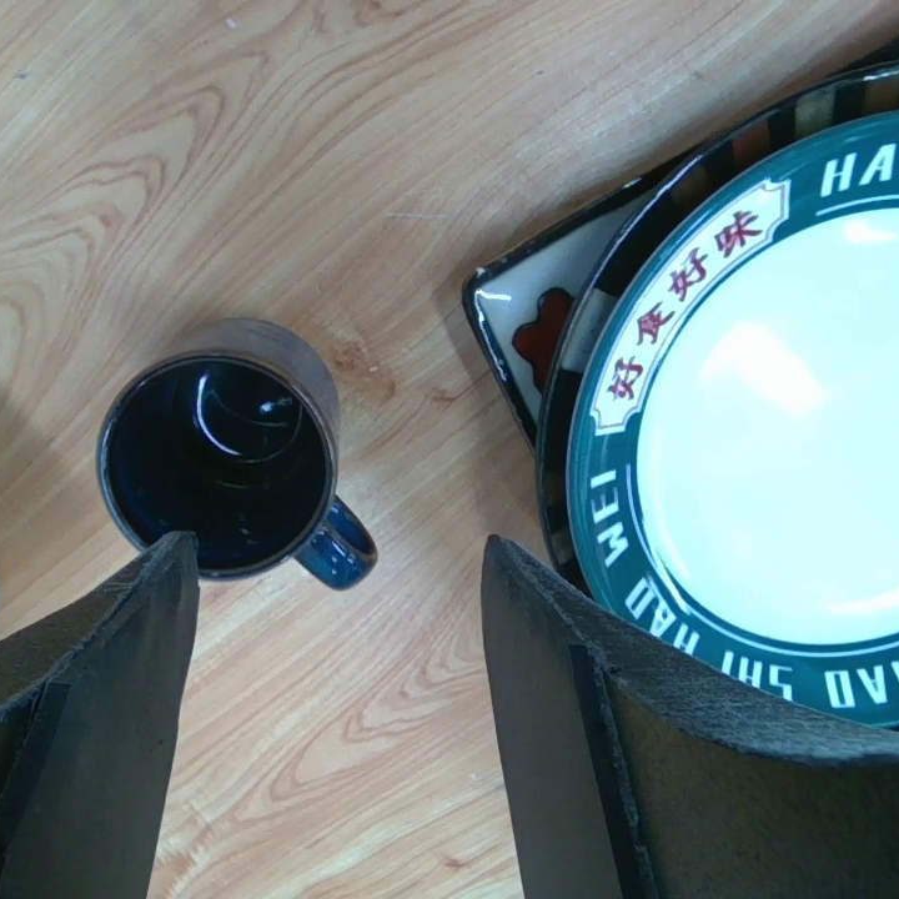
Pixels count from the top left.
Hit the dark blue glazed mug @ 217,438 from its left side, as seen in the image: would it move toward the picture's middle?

yes

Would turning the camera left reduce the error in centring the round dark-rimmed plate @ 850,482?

no

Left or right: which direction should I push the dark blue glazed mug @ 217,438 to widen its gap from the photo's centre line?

left

